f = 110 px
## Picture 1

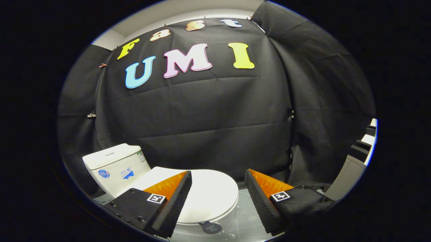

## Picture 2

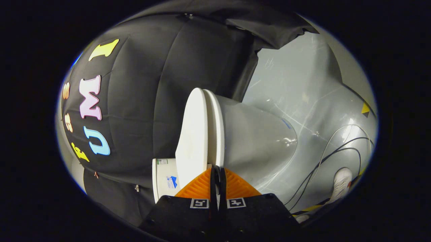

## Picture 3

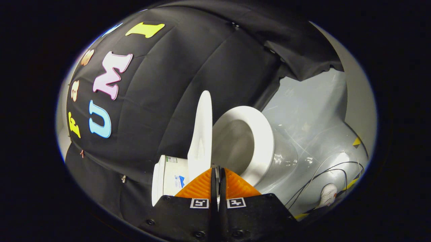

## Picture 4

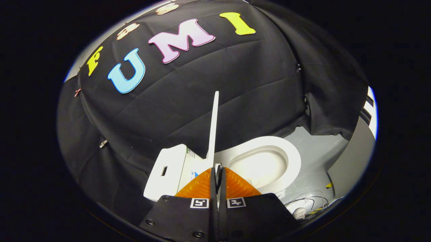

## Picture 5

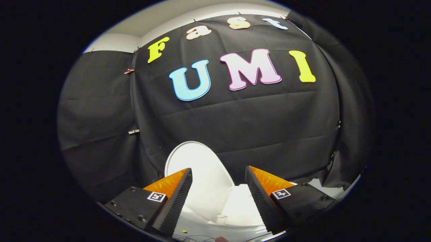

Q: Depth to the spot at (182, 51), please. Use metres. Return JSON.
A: {"result_m": 0.675}
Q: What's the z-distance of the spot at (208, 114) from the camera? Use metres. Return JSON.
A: {"result_m": 0.749}
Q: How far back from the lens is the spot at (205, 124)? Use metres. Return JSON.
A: {"result_m": 0.766}
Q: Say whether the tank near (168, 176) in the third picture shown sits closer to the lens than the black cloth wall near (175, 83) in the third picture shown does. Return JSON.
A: {"result": true}
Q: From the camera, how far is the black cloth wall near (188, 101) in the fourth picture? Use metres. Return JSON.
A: {"result_m": 0.663}
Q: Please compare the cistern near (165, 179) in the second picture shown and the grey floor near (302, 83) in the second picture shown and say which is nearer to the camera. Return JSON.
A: {"result": "grey floor"}
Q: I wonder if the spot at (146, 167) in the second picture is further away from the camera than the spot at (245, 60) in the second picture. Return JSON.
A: {"result": true}
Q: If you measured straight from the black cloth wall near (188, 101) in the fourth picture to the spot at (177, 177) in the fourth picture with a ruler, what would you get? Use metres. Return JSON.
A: {"result_m": 0.504}
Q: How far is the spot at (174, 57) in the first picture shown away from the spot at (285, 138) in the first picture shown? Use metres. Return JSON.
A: {"result_m": 1.149}
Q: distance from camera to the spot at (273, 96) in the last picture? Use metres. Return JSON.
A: {"result_m": 0.639}
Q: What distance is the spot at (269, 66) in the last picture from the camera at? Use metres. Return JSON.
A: {"result_m": 0.592}
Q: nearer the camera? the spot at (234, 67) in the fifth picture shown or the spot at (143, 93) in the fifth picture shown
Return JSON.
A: {"result": "spot at (234, 67) in the fifth picture shown"}
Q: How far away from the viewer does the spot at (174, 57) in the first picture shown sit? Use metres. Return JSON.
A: {"result_m": 0.655}
